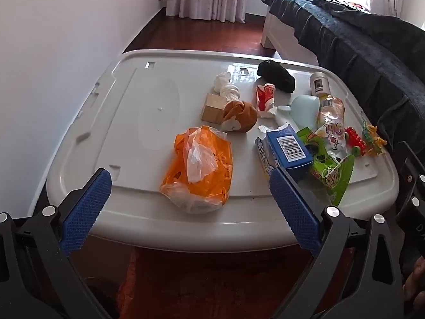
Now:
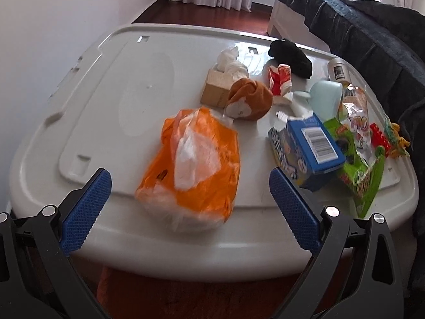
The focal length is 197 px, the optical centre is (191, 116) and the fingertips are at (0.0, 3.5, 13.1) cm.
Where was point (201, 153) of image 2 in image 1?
[204, 158]
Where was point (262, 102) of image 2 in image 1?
[249, 118]
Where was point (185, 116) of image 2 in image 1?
[191, 132]
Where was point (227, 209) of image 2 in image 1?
[224, 196]
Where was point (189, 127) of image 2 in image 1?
[195, 140]
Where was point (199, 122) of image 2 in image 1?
[202, 136]
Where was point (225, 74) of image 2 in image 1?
[220, 96]
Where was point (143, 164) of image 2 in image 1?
[163, 168]
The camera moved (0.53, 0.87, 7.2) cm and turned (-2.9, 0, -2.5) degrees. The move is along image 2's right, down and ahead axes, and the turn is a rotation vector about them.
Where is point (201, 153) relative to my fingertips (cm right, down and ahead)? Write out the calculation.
In image 1: (204, 158)
Lens distortion: small
Corrected for the turn = (204, 158) rotated by (2.9, 0, 2.5) degrees = (202, 148)
Disparity in y = 148 − 153 = -5 px, too small to triangulate
Depth by eye ≈ 13.9 cm
Right of the camera = (x − centre x) × depth / focal length = (201 − 191) × 13.9 / 197 = 0.7 cm
Down from the camera = (y − centre y) × depth / focal length = (153 − 116) × 13.9 / 197 = 2.6 cm
From the fingertips = (right, down, depth) − fingertips = (0.7, 2.6, 13.9) − (0.0, 3.5, 13.1) = (0.7, -0.9, 0.8) cm
Between the fingers? maybe
